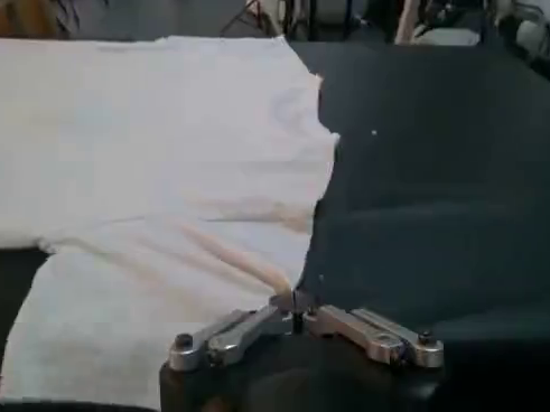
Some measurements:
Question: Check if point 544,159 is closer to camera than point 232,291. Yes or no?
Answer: no

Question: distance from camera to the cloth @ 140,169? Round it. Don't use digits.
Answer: thirty-six centimetres

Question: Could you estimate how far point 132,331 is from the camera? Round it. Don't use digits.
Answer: twenty-two centimetres

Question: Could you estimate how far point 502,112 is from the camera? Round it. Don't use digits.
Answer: forty-seven centimetres

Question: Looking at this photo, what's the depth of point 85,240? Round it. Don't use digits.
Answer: twenty-eight centimetres

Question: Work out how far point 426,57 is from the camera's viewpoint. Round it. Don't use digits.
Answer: sixty-two centimetres

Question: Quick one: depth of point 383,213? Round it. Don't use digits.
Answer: thirty-two centimetres

